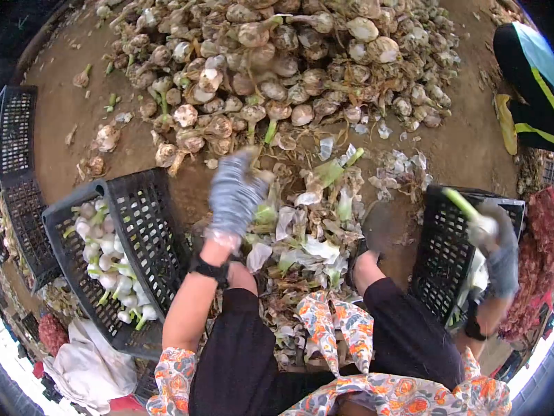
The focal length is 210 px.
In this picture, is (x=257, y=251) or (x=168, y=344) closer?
(x=168, y=344)

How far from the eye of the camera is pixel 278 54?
32.4 cm

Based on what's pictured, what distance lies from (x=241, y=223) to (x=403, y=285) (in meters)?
0.59

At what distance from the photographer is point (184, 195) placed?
0.49 meters

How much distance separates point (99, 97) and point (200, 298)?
2.164 ft

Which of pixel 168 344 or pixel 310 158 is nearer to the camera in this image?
pixel 168 344

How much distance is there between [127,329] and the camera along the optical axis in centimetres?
44.3

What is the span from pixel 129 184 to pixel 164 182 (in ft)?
0.41

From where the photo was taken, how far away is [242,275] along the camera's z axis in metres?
0.47

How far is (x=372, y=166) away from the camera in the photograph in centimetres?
49.3

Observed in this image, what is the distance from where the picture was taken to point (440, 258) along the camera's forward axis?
439mm

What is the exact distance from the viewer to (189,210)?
0.51m

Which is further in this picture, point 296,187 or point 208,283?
point 296,187

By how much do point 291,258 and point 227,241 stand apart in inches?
10.29

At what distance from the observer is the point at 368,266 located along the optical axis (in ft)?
1.49

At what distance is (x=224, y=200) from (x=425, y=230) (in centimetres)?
57.3

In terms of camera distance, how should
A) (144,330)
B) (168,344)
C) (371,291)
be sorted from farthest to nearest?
1. (144,330)
2. (371,291)
3. (168,344)

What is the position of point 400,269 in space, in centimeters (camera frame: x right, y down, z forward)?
(38.4, 18.6, 55.8)

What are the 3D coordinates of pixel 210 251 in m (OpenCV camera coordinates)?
(-0.095, 0.063, 0.291)

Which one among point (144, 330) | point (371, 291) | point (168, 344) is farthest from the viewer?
point (144, 330)

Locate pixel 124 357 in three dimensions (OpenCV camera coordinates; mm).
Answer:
(-726, 719, 625)

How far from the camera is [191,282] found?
280 mm

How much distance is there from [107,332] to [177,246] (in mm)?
370
